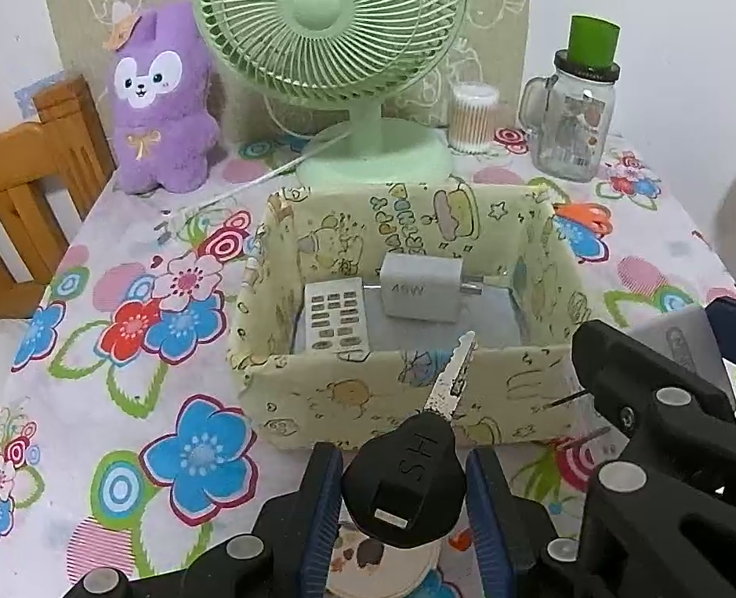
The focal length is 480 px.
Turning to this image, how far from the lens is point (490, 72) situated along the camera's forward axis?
55.6 centimetres

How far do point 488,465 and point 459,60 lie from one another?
564 mm

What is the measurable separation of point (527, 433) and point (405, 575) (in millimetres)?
112

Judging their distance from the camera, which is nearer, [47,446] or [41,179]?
[47,446]

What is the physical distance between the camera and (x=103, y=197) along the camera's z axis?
1.773 feet

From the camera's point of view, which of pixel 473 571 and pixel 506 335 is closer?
pixel 473 571

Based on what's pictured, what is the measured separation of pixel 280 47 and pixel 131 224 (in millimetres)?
270

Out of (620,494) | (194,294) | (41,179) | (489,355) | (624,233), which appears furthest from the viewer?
(41,179)

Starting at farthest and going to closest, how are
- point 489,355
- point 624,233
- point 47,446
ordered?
point 624,233 → point 47,446 → point 489,355

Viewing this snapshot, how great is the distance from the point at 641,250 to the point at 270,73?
0.380 m

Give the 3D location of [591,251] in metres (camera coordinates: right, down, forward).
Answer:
(0.210, -0.047, 0.420)

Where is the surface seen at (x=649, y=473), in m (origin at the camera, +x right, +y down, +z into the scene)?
(0.041, 0.025, 0.058)

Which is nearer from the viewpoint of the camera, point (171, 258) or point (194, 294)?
point (194, 294)

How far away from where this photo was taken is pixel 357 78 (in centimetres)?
35.9

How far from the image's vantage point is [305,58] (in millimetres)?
341

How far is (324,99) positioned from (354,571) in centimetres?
36.3

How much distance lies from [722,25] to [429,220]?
590mm

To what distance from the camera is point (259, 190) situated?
512 mm

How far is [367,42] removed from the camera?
32.7 centimetres

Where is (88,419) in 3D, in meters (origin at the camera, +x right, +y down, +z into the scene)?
(-0.218, 0.088, 0.318)

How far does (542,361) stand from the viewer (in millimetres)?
222

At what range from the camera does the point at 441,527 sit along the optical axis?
0.111 m

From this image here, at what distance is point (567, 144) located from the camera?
47.3 centimetres
